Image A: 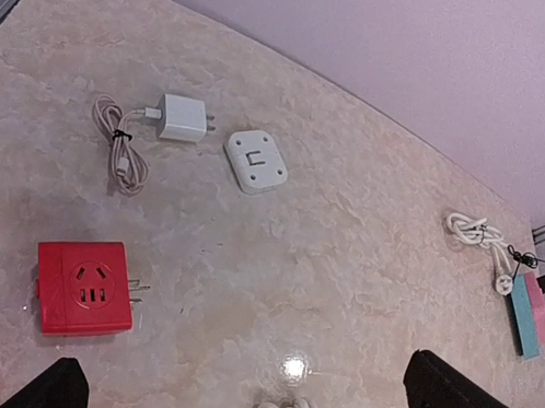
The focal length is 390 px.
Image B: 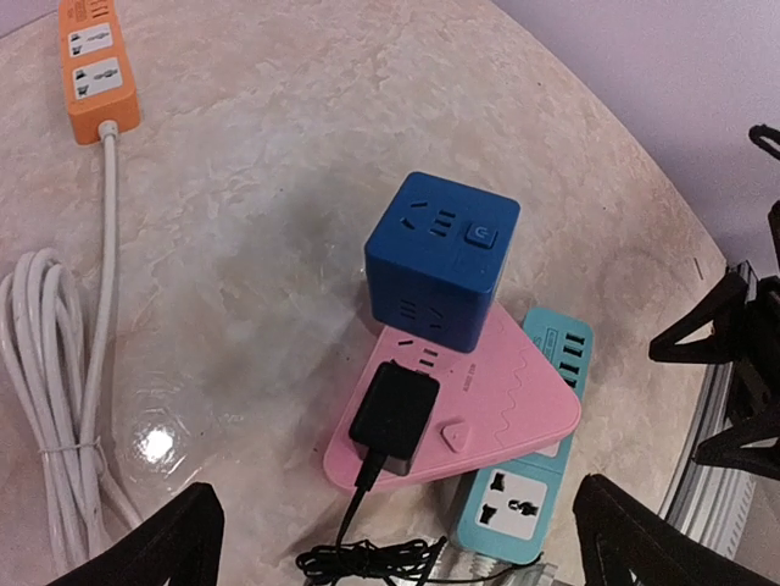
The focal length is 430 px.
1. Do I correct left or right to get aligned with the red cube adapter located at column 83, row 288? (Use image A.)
left
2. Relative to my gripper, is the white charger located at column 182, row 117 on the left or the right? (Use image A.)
left
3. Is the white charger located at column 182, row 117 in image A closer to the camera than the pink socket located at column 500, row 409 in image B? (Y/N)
N
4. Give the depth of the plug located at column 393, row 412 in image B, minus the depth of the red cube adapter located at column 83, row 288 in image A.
-6.5 cm
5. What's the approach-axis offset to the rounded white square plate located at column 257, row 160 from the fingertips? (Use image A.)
~30.6 cm
